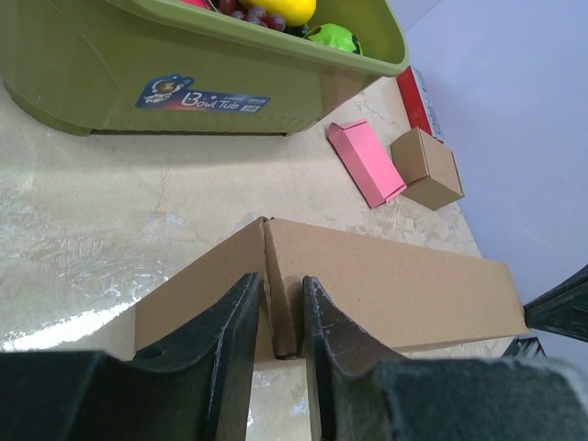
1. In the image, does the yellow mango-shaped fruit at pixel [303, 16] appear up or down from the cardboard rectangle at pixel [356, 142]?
up
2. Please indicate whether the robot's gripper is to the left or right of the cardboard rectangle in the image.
left
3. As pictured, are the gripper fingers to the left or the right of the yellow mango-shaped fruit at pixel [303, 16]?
left
